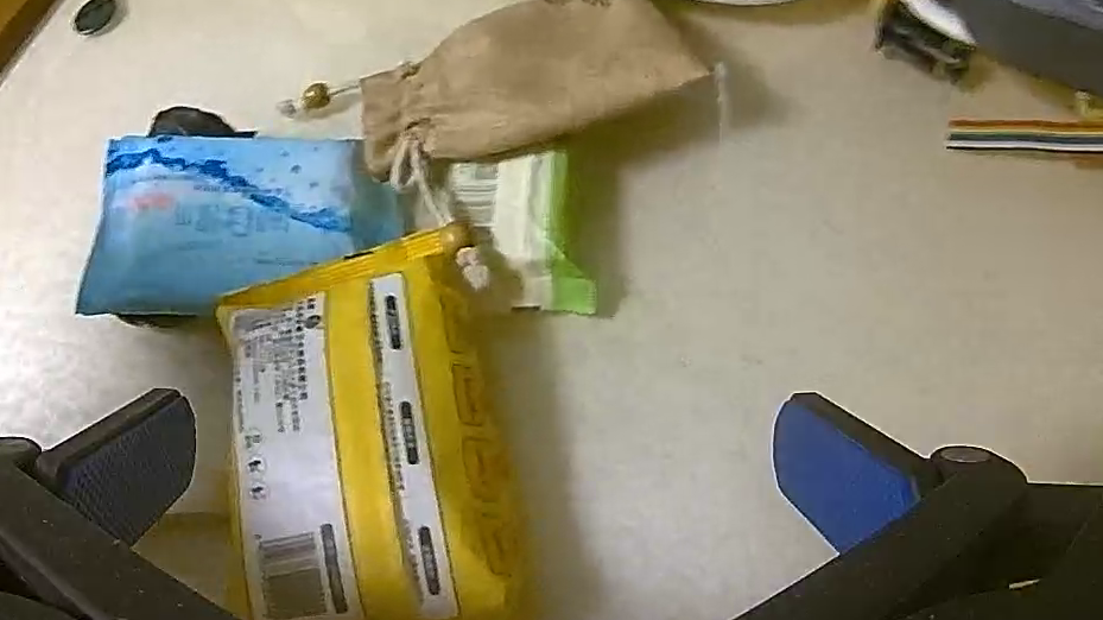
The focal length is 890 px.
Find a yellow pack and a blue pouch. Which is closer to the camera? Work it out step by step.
Yellow pack: at (379, 520), depth: about 24.2 cm
Blue pouch: at (201, 220), depth: about 32.4 cm
Compare the depths: 24.2 < 32.4
Closer: yellow pack
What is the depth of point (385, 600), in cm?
23.1
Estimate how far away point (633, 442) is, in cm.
28.3
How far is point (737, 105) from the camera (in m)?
0.347
